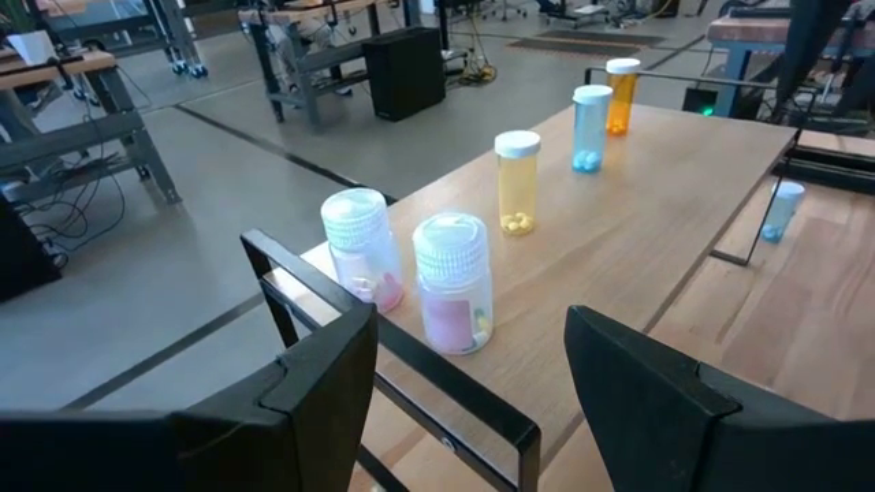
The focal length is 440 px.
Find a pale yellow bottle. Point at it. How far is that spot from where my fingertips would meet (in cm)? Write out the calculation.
Where the fingertips would meet: pixel (481, 326), depth ≈ 11.0 cm
Pale yellow bottle: pixel (517, 144), depth ≈ 26.2 cm
Ahead = object depth - fingertip depth = 26.2 - 11.0 = 15.2 cm
Right of the fingertips ≈ 3.5 cm
Down from the fingertips ≈ -8.1 cm
Straight-line distance = √(ahead² + right² + down²) = √(15.2² + 3.5² + (-8.1)²) = 17.6 cm
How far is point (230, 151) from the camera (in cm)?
321.3
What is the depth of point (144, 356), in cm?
162.3
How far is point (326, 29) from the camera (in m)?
3.529
